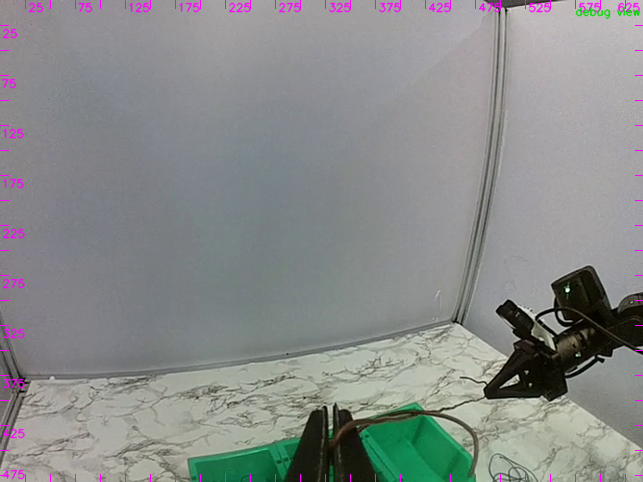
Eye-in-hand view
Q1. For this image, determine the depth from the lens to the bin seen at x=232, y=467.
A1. 37.3 centimeters.

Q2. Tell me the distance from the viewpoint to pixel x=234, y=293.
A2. 66.7 centimeters.

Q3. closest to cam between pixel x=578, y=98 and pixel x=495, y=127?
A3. Pixel x=578, y=98.

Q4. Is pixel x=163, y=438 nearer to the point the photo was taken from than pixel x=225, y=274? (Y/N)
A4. Y.

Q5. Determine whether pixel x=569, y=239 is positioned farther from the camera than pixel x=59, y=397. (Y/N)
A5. Y.

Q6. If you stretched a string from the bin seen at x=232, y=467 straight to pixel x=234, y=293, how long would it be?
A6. 36.0 centimeters.

